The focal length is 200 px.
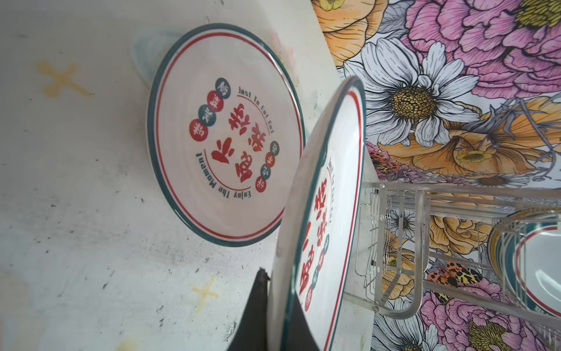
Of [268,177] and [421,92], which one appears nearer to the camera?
[268,177]

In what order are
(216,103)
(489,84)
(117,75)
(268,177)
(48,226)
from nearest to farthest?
(48,226)
(117,75)
(216,103)
(268,177)
(489,84)

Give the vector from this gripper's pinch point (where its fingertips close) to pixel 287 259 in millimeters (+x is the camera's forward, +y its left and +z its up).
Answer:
(-28, -5, 23)

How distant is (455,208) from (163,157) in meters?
1.01

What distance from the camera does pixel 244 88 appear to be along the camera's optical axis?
0.717ft

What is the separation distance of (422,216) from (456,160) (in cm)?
33.2

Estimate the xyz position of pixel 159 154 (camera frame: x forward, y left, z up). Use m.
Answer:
(0.138, 0.079, 0.009)

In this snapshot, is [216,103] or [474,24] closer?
[216,103]

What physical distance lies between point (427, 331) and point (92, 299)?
38.20 inches

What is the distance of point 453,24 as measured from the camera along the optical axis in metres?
0.31

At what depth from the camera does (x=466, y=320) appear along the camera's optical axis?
650mm

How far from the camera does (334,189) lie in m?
0.17

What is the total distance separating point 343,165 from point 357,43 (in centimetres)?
31.2

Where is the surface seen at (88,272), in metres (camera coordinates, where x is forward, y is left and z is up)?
(0.125, 0.118, -0.062)

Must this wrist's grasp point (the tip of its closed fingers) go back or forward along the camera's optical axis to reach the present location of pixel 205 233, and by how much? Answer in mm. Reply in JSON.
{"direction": "forward", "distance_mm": 68}

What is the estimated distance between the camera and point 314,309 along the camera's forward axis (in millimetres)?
154

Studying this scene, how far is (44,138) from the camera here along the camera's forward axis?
4.36 inches

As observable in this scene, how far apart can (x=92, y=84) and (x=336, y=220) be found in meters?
0.21

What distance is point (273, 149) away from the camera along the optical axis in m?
0.26

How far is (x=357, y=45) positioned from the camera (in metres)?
0.38

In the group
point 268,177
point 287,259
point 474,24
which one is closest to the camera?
point 287,259

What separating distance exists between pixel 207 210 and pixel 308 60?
0.28 metres

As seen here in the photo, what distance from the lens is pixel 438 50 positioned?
1.127 ft

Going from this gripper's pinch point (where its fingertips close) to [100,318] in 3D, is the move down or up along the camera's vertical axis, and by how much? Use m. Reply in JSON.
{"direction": "down", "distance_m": 0.041}

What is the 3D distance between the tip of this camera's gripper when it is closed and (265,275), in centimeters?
1.1

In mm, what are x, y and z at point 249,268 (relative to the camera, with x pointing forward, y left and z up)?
(235, 28, -110)
